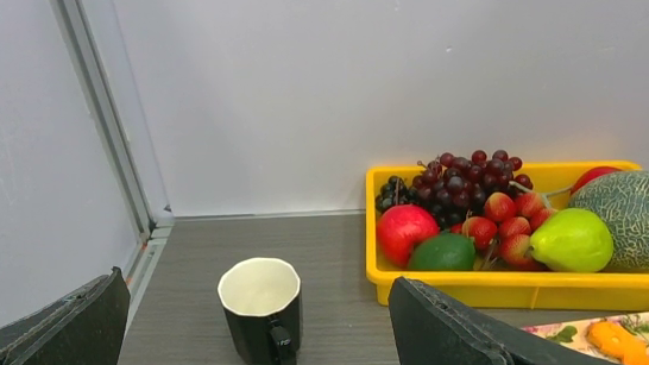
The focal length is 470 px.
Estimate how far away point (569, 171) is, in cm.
65.1
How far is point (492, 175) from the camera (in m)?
0.606
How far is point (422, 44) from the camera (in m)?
0.601
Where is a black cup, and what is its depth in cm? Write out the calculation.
Pixel: (259, 293)
Endpoints: (226, 315), (301, 315)
Span in the image = 301 - 226 = 75 px
Real span ≈ 7.4 cm
Depth = focal length * real span / span in the image = 470 * 7.4 / 75 = 46.4 cm
